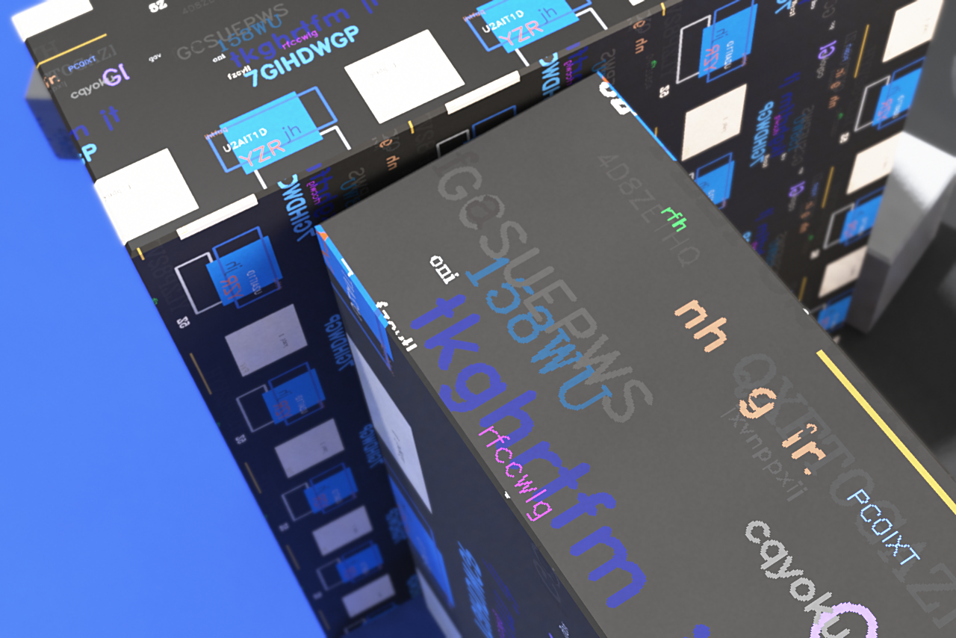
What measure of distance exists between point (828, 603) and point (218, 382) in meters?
0.128

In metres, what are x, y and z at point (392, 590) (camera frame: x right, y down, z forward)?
(-0.024, 0.077, 0.422)

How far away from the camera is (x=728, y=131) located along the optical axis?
308 millimetres

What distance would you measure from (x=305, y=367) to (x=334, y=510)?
0.071 meters

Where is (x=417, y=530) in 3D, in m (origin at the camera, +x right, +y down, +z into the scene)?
(-0.014, 0.051, 0.354)

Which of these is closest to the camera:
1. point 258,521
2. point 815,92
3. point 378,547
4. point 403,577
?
point 815,92

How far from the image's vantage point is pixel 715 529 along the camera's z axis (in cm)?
22.2

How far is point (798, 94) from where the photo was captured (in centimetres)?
31.1

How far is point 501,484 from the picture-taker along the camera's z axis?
0.747 feet

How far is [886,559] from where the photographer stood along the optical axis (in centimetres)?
21.8

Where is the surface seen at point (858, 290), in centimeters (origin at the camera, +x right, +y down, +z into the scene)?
(11.6, -0.9, 45.2)

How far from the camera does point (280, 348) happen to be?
0.948 ft

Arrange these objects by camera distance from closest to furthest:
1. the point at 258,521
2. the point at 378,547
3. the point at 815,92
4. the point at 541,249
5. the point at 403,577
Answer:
the point at 541,249
the point at 815,92
the point at 378,547
the point at 403,577
the point at 258,521

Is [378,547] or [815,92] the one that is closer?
[815,92]

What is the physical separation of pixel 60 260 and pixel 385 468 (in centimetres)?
19.8

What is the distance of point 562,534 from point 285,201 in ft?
0.247

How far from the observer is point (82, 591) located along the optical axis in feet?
1.457

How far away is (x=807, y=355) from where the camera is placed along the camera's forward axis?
235 millimetres

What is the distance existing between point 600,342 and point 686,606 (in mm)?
45

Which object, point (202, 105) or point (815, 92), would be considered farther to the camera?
point (815, 92)

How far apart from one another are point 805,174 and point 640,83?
0.260 feet

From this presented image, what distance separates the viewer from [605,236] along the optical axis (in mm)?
248
